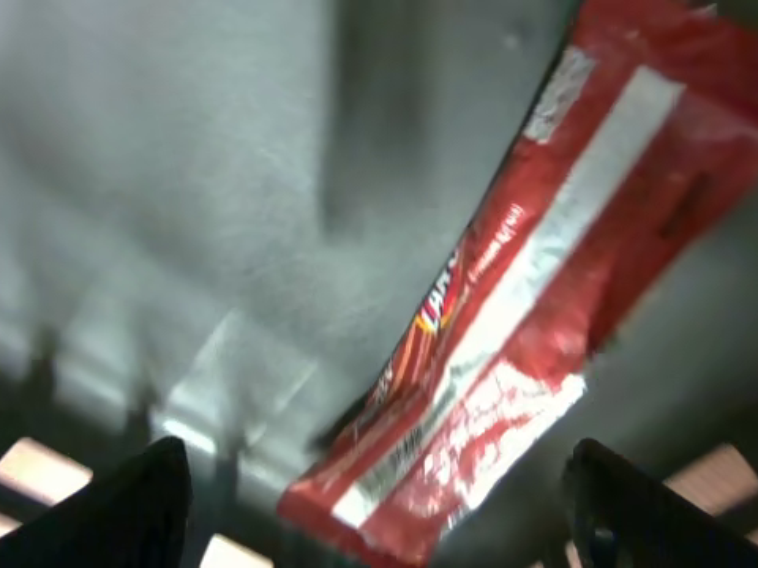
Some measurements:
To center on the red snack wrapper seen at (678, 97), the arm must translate right.
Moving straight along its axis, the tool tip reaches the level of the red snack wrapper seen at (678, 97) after 1.6 inches.
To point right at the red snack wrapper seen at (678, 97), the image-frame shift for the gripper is up.
